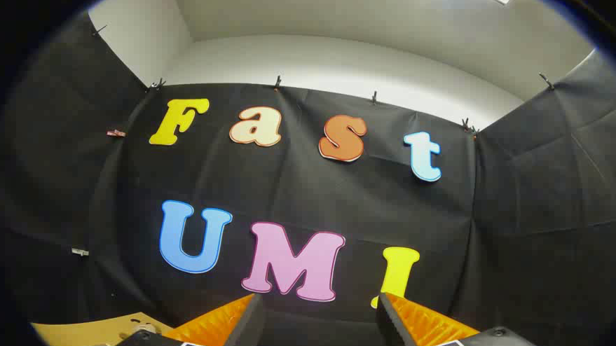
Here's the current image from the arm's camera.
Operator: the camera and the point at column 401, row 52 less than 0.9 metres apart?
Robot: nope
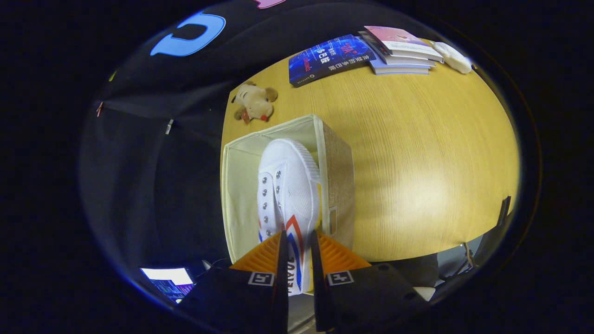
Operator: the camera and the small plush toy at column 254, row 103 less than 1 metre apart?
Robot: yep
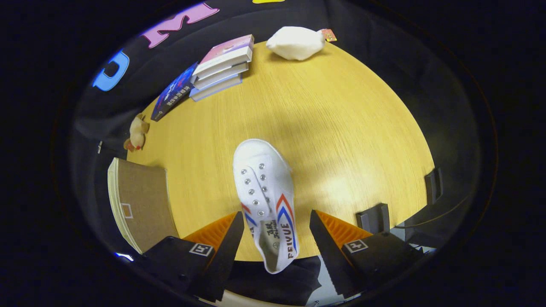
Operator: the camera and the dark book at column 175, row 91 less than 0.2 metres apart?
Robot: nope
